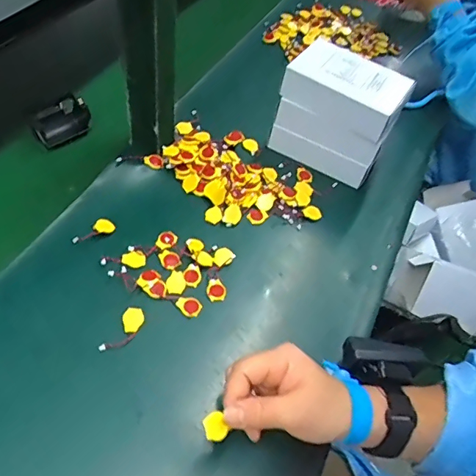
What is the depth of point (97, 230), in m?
0.504
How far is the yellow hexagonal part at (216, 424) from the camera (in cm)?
35.9
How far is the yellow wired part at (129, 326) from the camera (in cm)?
44.6
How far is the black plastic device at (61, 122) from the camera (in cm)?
61.2
